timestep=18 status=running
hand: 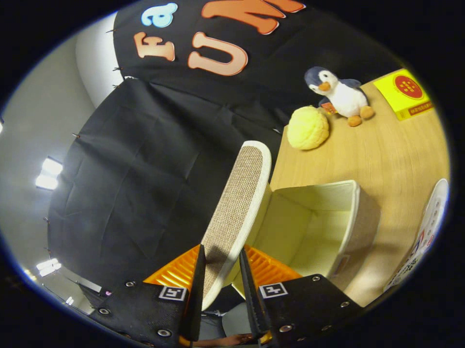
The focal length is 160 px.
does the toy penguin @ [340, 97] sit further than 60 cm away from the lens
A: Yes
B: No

B

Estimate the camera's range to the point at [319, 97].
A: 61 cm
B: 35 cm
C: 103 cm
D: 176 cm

A

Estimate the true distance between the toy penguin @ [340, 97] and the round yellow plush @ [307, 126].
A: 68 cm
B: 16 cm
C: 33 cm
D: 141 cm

B

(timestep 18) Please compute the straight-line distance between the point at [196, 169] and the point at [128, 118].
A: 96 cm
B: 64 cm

B

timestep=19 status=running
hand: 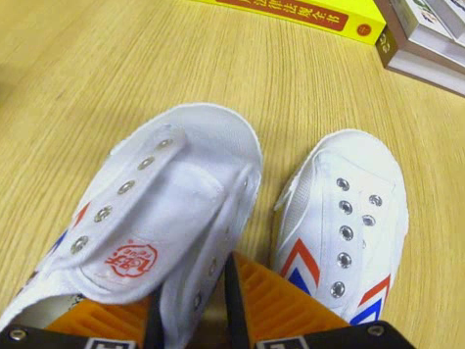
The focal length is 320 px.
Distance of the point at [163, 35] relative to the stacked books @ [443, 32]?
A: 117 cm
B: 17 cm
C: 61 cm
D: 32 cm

D

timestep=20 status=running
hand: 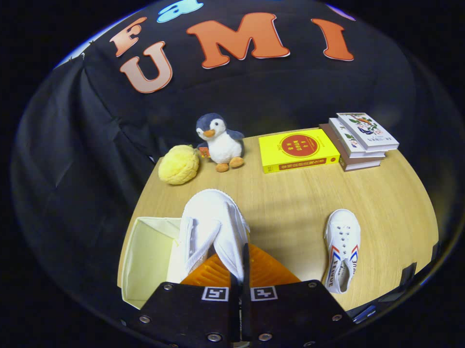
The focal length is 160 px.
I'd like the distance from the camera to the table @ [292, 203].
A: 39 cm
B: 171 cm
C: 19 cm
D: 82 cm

A

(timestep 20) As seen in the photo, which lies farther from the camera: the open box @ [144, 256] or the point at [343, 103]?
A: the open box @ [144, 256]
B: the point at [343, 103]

B

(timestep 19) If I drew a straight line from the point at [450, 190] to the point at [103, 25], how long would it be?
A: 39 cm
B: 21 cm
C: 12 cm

A

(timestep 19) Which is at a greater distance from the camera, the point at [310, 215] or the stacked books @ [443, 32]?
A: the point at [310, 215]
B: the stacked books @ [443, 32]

B

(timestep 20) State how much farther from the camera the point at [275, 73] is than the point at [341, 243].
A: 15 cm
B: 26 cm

B

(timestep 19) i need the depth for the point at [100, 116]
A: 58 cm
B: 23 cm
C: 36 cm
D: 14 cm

B

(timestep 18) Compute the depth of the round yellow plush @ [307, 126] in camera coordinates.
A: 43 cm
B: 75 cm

A

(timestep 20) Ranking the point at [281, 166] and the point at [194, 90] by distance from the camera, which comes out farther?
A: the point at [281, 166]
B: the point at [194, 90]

B

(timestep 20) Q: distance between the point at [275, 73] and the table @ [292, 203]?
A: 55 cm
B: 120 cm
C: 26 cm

A

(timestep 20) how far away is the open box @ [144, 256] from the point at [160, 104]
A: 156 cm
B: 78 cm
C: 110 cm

B

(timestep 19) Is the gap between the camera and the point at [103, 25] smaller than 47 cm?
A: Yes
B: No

A

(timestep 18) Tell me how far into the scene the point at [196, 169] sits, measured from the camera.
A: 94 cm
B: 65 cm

A

